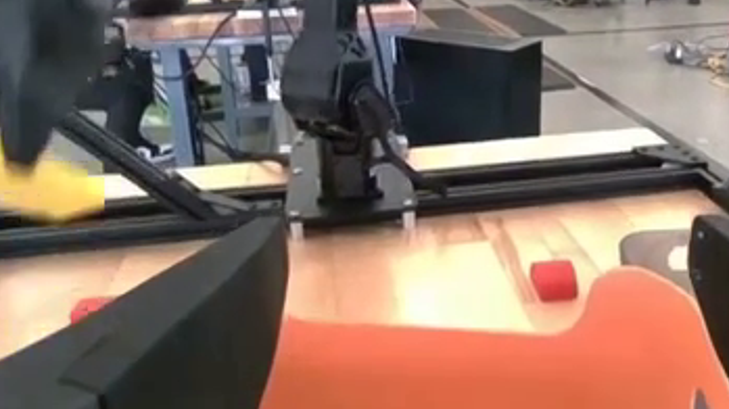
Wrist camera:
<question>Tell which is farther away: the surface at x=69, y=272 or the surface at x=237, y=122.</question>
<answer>The surface at x=237, y=122</answer>
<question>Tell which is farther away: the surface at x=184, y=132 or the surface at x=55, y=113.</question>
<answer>The surface at x=184, y=132</answer>
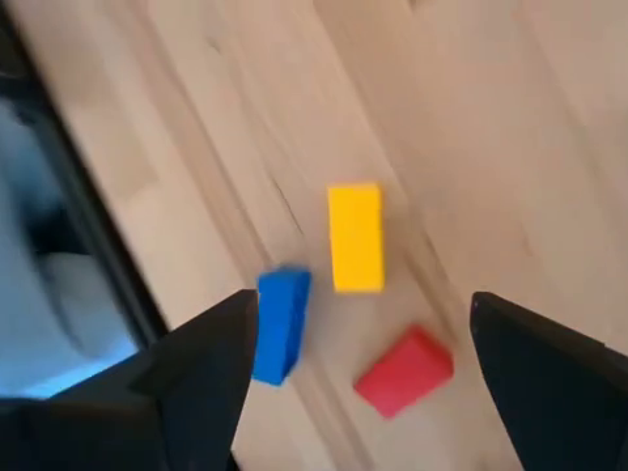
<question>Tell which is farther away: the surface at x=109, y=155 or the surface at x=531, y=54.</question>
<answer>The surface at x=109, y=155</answer>
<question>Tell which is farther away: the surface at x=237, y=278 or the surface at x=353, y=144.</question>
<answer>The surface at x=237, y=278</answer>
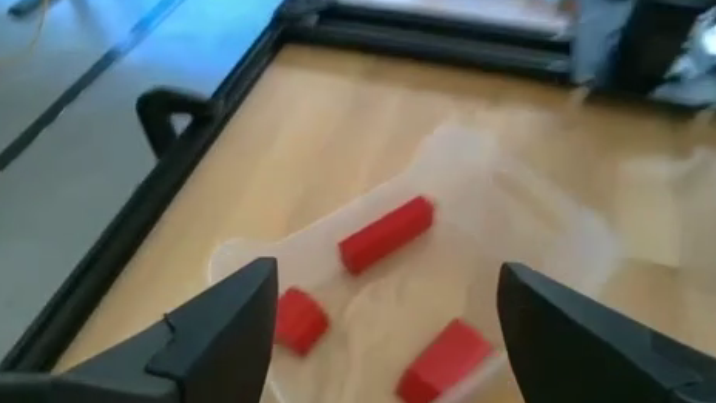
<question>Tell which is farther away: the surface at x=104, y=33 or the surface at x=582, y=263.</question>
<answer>The surface at x=104, y=33</answer>
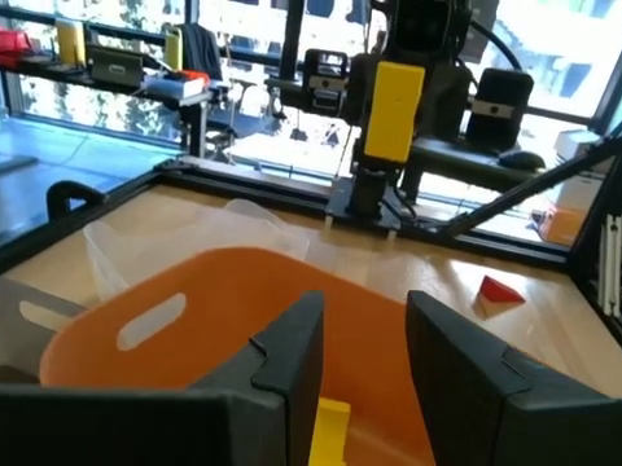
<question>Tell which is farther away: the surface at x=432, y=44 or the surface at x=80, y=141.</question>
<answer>The surface at x=80, y=141</answer>
